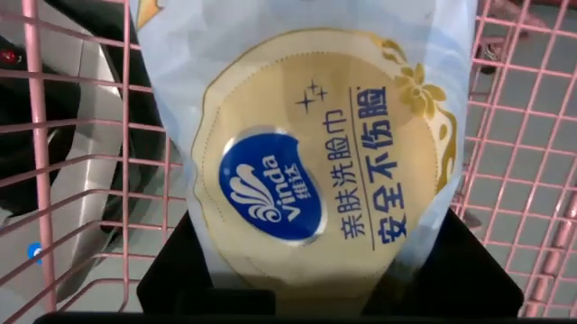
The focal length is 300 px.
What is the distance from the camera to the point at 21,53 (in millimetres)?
541

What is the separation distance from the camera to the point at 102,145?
23.54 inches

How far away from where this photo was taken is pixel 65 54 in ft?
1.79

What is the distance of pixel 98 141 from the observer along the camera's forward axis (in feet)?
1.95

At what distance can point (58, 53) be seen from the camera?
54.6cm

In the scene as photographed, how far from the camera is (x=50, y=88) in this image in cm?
57.7

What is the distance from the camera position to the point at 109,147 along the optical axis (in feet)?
1.98

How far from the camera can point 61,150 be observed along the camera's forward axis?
60.7cm

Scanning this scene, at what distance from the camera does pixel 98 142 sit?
0.59 m
